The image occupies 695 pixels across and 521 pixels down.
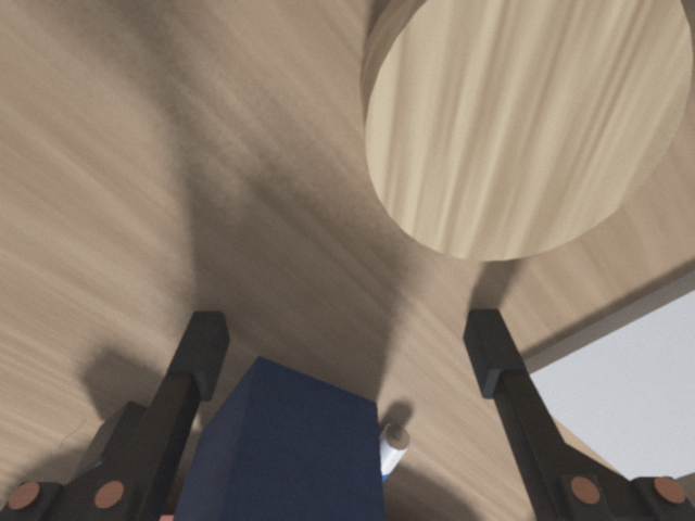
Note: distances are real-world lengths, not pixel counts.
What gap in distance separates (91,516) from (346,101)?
90 millimetres

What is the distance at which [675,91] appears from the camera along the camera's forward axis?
5.1 centimetres

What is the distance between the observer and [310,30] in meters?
0.076

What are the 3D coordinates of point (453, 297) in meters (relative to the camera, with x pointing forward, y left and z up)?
(0.114, -0.030, -0.011)

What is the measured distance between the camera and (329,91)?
8.2 cm

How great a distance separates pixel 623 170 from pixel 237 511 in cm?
10.3

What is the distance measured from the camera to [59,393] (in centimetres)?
14.0

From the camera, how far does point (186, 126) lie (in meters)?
0.086

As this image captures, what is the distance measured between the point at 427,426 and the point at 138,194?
126 millimetres

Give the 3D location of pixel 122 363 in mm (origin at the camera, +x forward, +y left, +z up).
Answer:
(131, 74, -34)

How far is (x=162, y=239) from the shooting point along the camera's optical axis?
10.3 cm

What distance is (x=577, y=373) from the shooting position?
125mm

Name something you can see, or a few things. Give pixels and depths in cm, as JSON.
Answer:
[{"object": "cylinder", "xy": [518, 115], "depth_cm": 5.2}, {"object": "battery", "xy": [392, 446], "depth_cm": 14.2}, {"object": "block", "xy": [286, 454], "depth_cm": 10.9}]

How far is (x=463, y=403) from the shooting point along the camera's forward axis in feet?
0.468
